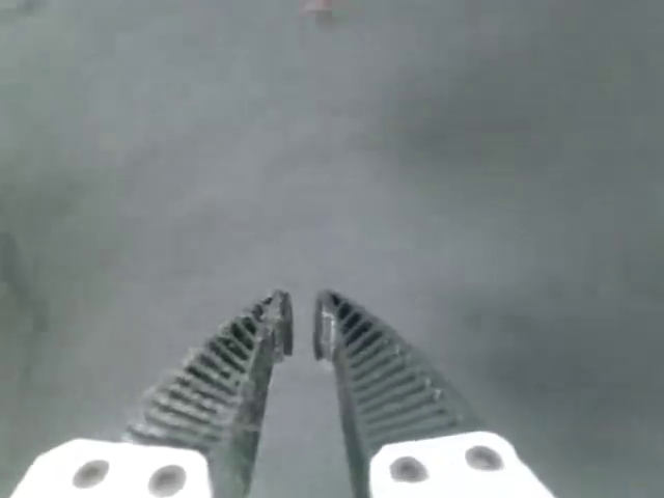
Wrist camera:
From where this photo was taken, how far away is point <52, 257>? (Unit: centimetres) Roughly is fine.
20 centimetres
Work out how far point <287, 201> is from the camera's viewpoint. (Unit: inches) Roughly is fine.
7 inches
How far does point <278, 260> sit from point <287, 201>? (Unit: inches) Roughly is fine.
1 inch
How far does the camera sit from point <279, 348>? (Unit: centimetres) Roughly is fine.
12 centimetres
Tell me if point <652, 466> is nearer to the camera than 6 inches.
No
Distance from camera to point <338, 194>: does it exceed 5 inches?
Yes
